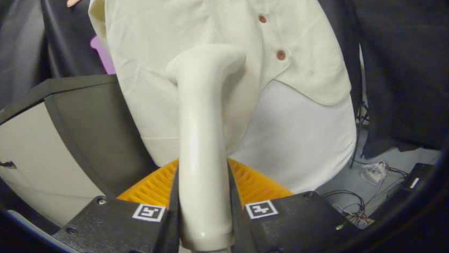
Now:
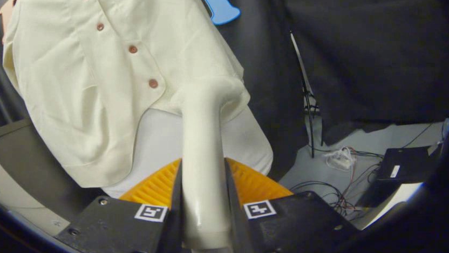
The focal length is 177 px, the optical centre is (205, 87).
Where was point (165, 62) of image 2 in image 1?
[290, 39]
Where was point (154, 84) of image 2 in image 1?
[282, 56]
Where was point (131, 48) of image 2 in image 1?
[261, 18]
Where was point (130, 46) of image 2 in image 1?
[259, 15]
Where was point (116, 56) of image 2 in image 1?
[249, 21]
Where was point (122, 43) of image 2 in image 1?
[253, 10]
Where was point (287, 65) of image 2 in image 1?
[354, 70]
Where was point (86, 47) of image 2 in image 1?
[211, 7]
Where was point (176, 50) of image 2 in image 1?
[301, 30]
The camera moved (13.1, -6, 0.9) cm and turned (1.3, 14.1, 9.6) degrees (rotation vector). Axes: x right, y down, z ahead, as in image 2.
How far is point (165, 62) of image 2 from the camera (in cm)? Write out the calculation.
Same point in image 1: (290, 39)
Lens distortion: too large to triangulate
Estimated depth ≈ 29.4 cm
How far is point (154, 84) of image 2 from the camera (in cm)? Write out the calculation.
Same point in image 1: (282, 56)
Lens distortion: too large to triangulate
Estimated depth ≈ 28.5 cm
